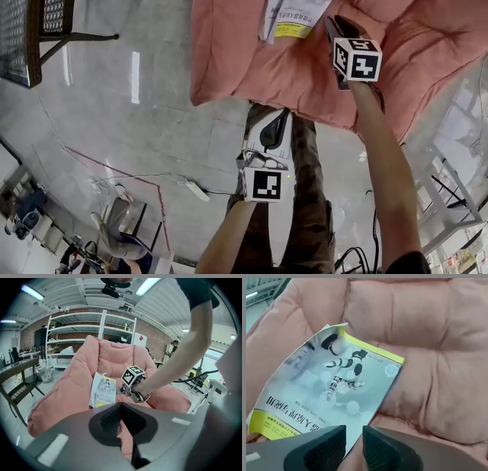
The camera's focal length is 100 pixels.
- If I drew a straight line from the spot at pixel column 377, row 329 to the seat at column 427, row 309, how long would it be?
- Just about 10.9 centimetres.
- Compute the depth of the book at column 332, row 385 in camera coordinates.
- It's 17.8 centimetres away.
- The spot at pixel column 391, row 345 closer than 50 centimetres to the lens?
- Yep.
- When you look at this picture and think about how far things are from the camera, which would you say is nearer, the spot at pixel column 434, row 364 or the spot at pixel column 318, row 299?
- That's the spot at pixel column 434, row 364.
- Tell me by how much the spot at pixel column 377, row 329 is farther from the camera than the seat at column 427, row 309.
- Roughly 5.5 centimetres.
